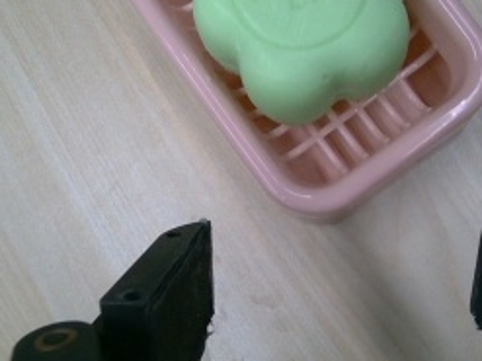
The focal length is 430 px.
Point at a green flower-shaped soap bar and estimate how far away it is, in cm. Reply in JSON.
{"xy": [309, 38], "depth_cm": 11.3}
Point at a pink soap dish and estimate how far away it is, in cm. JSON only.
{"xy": [321, 164], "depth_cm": 14.9}
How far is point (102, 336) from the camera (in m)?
0.066
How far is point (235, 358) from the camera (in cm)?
16.5
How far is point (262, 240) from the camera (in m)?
0.165
